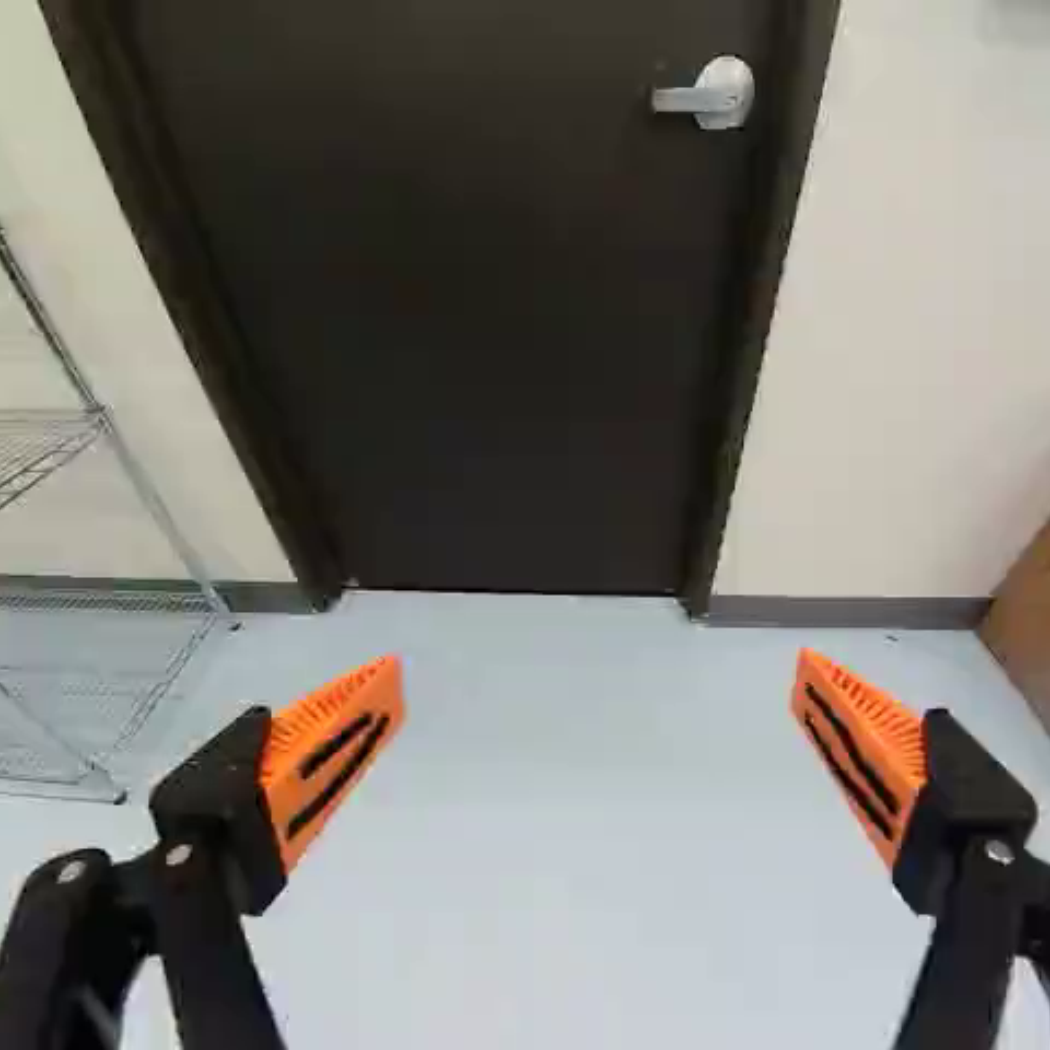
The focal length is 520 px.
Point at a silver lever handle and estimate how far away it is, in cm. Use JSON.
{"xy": [709, 95], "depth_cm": 71.8}
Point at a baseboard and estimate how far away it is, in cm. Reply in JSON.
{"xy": [856, 615], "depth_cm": 134.4}
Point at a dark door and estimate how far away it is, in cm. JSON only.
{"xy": [458, 307], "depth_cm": 98.1}
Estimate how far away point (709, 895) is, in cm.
93.0
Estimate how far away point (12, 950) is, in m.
0.082
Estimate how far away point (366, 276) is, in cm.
94.9
